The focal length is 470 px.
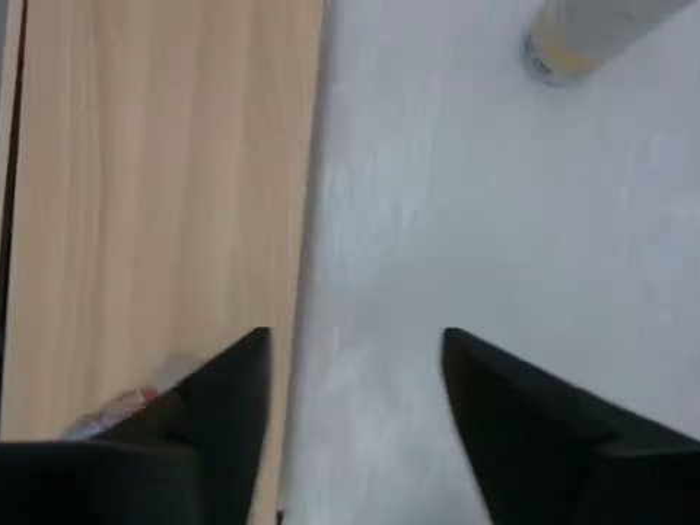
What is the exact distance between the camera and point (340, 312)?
34.9 cm

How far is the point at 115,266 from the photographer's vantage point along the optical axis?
0.30 meters

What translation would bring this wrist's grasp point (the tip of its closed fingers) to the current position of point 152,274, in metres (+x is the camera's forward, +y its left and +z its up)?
(0.190, 0.131, 0.012)

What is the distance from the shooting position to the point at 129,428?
0.06 metres

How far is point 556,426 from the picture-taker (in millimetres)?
66

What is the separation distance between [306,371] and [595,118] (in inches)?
10.80

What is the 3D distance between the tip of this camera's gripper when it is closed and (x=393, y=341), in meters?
0.24

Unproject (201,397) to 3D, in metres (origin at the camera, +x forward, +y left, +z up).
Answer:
(0.070, 0.022, -0.020)

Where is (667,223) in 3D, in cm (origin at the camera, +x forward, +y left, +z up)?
(34.8, -22.2, 2.7)

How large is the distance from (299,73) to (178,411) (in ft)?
0.89

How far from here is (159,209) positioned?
0.30 meters

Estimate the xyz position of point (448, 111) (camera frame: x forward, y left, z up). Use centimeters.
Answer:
(34.6, -7.0, 10.8)

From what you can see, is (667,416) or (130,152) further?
(667,416)

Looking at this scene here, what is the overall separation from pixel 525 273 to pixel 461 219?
0.197ft

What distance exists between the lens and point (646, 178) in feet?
1.14

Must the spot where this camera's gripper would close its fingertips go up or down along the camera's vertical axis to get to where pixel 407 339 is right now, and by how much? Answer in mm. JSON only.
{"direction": "down", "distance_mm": 36}

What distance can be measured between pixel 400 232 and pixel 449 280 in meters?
0.05

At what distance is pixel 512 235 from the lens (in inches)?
13.72

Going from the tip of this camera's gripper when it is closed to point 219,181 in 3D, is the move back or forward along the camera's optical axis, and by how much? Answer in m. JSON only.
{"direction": "forward", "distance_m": 0.189}

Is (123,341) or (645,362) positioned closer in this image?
(123,341)

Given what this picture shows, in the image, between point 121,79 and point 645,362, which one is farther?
point 645,362

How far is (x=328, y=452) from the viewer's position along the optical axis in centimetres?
35.3

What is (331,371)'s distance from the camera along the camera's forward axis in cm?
35.0

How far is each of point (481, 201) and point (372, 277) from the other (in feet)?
0.31

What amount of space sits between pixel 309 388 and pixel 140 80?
243 mm
